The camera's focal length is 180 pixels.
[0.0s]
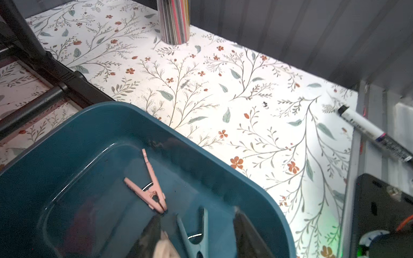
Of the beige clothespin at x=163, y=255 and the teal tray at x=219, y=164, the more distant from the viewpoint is the teal tray.
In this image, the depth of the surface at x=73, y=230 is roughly 18.5 centimeters.
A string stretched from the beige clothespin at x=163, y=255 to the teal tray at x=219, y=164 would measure 10.1 centimeters.
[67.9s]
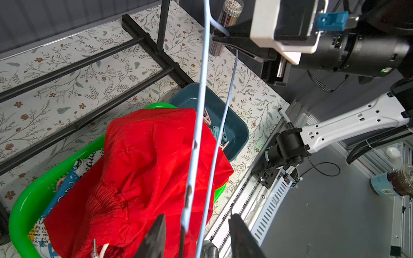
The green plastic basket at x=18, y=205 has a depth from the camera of 28.7 centimeters.
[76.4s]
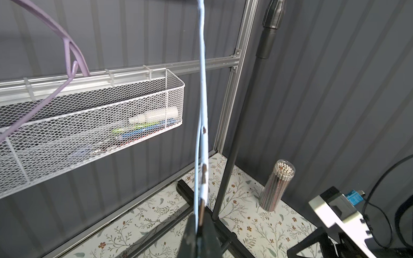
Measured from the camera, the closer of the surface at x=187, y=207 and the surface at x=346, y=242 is the surface at x=346, y=242.
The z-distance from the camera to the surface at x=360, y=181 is 61.0 centimeters.
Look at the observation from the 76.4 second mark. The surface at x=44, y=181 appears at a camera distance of 41.5 centimeters.
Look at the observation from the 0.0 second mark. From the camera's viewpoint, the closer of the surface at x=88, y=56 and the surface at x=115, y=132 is the surface at x=115, y=132.
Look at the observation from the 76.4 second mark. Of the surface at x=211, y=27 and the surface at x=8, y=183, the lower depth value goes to the surface at x=8, y=183.
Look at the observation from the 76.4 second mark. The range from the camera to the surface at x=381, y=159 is 55.6 centimeters.
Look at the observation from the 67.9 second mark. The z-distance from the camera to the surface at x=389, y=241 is 64.6 centimeters.
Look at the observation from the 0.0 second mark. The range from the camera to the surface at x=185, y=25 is 36.5 centimeters.
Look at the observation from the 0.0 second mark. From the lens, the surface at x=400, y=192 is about 24.0 centimeters away.
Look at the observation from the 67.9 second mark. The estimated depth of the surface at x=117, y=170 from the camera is 25.9 centimeters.
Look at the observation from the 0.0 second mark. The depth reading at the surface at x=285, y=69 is 37.0 centimeters.
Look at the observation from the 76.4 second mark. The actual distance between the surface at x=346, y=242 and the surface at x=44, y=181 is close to 62.4 centimeters.
